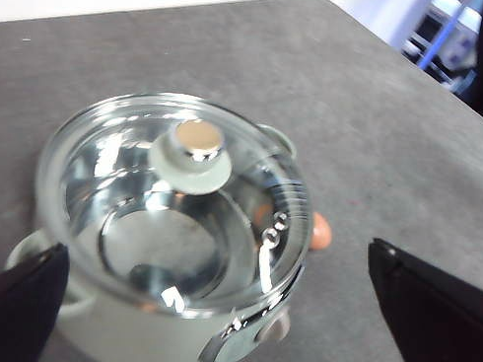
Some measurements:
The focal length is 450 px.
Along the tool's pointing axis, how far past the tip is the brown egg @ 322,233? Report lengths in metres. ~0.372 m.
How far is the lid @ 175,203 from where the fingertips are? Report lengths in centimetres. ~38.5 cm.
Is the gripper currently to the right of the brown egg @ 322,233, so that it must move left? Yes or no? No.
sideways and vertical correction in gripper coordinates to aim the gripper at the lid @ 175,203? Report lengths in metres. Left by 0.050 m, down by 0.150 m.
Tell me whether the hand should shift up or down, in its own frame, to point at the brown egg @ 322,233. Down.
